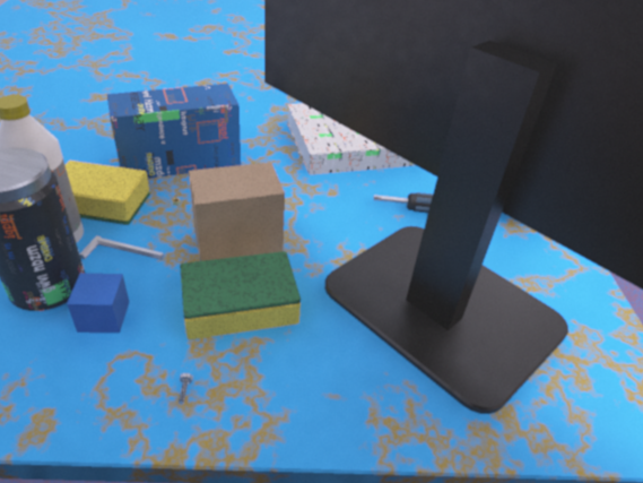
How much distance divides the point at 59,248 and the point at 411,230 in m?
0.395

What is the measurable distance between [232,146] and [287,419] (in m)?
0.403

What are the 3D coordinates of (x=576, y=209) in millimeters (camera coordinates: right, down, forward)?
(196, -24, 407)

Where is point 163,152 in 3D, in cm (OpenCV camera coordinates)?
(-21.1, -11.9, 69.2)

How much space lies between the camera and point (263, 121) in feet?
2.804

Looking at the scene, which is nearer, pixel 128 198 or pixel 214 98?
pixel 128 198

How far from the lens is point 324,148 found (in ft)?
2.418

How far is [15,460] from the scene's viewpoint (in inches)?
16.11

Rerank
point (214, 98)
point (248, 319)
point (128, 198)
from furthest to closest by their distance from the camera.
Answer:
point (214, 98) → point (128, 198) → point (248, 319)

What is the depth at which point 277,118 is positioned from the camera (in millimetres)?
867

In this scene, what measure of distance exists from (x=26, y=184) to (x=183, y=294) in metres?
0.168

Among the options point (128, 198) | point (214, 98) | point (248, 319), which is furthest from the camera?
point (214, 98)

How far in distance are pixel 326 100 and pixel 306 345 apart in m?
0.258

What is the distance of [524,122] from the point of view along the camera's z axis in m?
0.385

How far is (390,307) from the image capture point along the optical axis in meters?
0.551

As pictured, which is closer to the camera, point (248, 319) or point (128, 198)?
point (248, 319)

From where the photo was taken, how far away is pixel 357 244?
63.7 centimetres

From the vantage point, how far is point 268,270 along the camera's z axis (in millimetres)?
538

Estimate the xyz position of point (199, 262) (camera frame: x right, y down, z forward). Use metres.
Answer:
(-0.127, 0.022, 0.540)

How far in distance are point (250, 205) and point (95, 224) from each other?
0.713 feet

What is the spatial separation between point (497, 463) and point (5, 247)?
46.5cm

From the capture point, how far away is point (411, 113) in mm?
483
